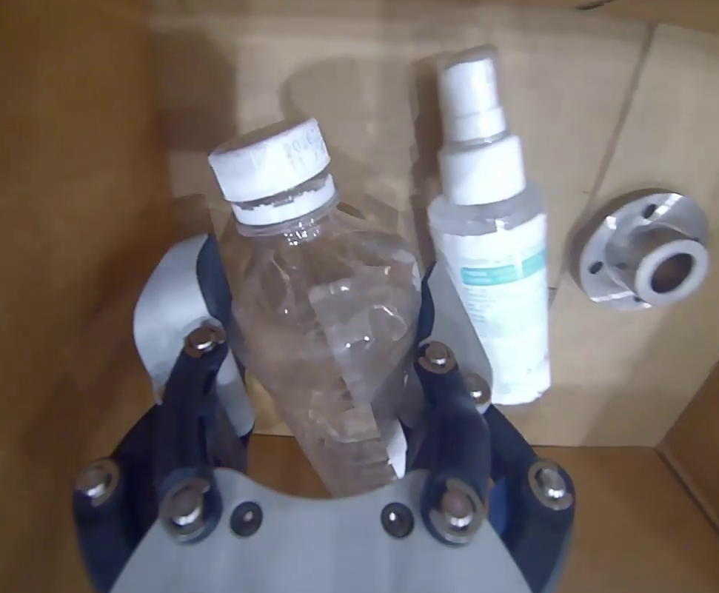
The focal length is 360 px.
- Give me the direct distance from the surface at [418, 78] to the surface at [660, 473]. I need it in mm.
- 278mm
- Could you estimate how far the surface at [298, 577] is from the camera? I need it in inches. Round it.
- 2in
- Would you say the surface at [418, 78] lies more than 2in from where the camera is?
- yep
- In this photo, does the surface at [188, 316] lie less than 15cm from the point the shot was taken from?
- yep
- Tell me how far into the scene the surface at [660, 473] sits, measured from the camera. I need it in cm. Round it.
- 23cm
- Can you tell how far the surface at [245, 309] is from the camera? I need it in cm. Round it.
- 11cm
